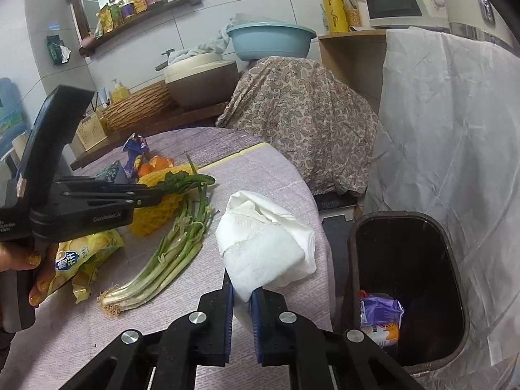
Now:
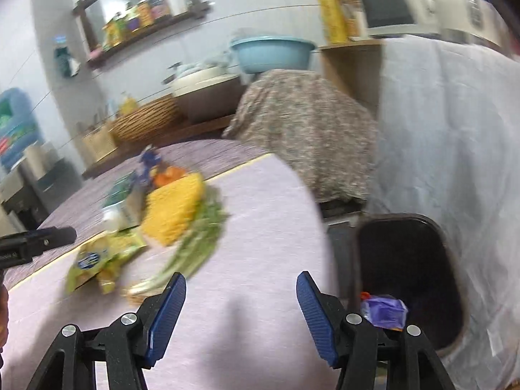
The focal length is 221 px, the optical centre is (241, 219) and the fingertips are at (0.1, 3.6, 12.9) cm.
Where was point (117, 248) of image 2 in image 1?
[95, 247]
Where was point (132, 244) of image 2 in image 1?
[111, 243]
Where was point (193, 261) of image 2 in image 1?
[175, 266]
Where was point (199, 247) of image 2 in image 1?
[182, 250]
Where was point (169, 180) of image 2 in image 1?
[153, 171]
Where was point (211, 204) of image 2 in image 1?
[197, 199]
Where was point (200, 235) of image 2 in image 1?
[182, 236]
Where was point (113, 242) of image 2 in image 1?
[92, 240]
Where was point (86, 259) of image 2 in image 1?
[64, 259]
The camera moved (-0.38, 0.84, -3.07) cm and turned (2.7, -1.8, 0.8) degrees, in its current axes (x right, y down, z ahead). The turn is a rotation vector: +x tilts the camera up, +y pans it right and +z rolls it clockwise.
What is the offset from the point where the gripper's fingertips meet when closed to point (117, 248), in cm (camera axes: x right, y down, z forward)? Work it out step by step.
Match in image 1: (95, 247)
Lens distortion: too large to triangulate
Estimated depth: about 25.5 cm
Right of the camera: about -16.3 cm
Down from the camera: about 3.7 cm
Offset = (right, down, depth) - fingertips = (-16.3, 3.7, 25.5) - (0.1, 3.6, 12.9) = (-16.4, 0.1, 12.6) cm
If I closed now, would that point be between the fingertips? no
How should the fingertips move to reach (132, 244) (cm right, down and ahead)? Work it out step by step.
Match in image 1: (111, 243)
Lens distortion: too large to triangulate
Estimated depth: about 25.2 cm
Right of the camera: about -13.6 cm
Down from the camera: about 3.0 cm
Offset = (right, down, depth) - fingertips = (-13.6, 3.0, 25.2) - (0.1, 3.6, 12.9) = (-13.7, -0.6, 12.3) cm
If I closed now, would that point be between the fingertips? no
